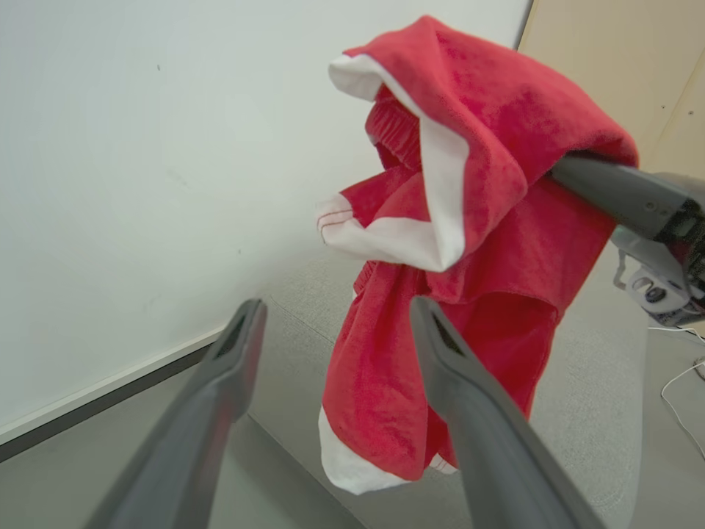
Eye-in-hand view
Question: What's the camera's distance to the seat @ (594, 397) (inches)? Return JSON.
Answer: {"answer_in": 18.5}

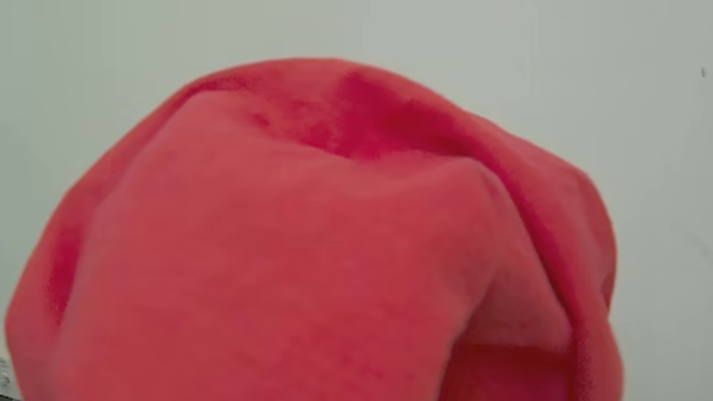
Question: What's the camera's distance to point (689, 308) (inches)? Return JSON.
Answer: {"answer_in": 20.9}

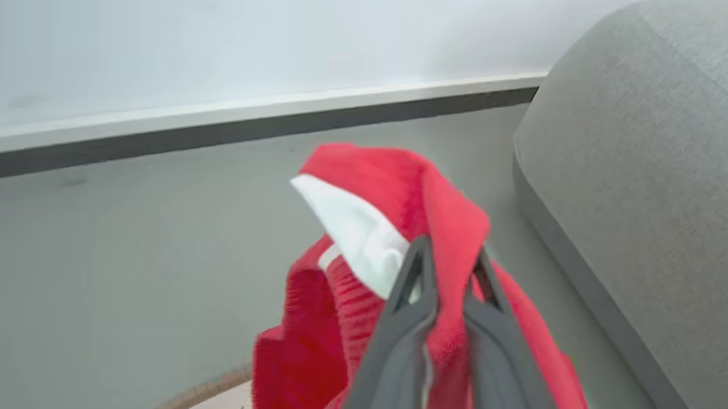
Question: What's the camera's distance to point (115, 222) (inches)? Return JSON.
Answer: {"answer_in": 21.0}

